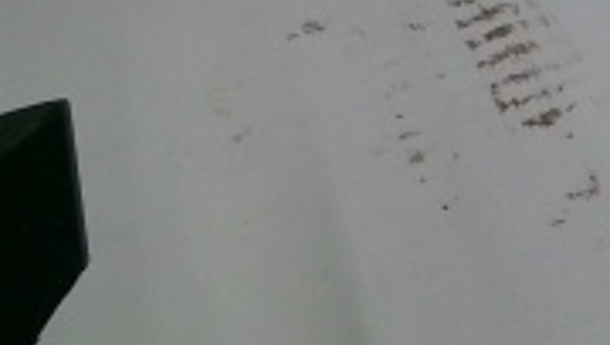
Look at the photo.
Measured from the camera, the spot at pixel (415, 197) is 27cm away.
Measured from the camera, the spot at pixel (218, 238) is 27cm away.
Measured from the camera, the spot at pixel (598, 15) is 31cm away.
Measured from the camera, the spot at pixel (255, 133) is 29cm away.
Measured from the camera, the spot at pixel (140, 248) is 27cm away.
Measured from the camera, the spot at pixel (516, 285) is 26cm away.
